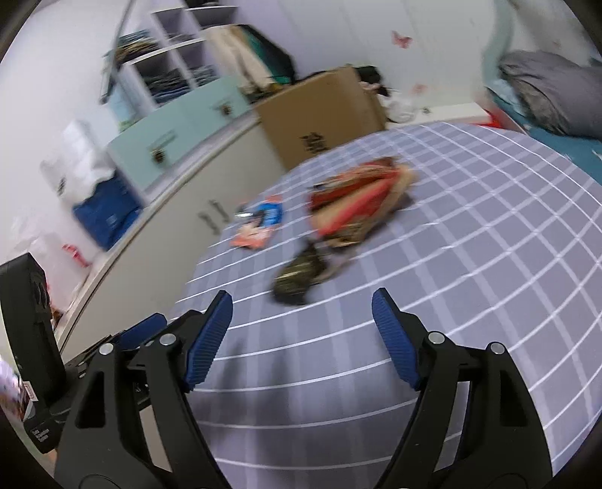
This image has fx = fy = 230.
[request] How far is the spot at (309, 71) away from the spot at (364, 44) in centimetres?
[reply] 43.0 cm.
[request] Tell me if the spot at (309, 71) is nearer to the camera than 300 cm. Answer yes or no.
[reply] Yes.
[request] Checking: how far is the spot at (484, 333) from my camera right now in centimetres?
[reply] 10.5 cm.
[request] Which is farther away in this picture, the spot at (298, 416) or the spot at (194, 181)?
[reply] The spot at (194, 181).
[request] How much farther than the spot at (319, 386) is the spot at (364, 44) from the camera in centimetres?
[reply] 94.1 cm.
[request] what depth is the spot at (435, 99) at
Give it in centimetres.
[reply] 115.5 cm.
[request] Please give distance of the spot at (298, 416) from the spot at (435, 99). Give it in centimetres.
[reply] 168.0 cm.
